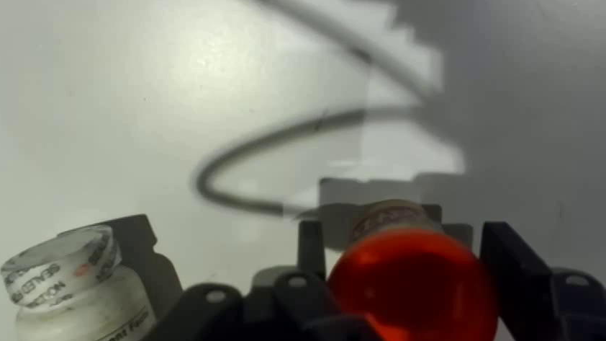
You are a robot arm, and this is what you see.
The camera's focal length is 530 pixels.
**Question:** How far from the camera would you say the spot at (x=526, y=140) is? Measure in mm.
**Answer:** 191

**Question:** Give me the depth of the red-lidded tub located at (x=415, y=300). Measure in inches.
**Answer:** 5.9

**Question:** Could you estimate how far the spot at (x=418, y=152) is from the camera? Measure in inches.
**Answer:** 7.7

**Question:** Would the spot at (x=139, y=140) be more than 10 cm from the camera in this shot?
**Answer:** Yes.

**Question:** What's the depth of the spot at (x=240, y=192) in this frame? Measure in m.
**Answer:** 0.208

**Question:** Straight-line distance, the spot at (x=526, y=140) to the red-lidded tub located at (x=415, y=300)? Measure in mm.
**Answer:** 80

